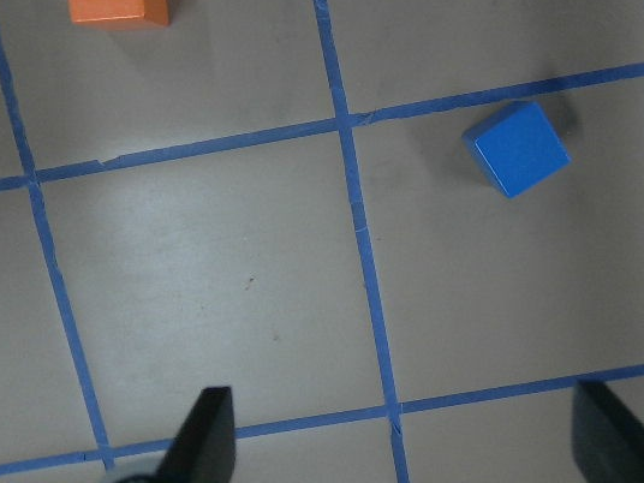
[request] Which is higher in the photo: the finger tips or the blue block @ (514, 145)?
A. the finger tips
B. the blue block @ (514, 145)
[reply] B
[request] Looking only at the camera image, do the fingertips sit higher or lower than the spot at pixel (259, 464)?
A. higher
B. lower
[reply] A
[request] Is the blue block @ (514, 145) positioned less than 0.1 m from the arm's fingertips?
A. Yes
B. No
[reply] B
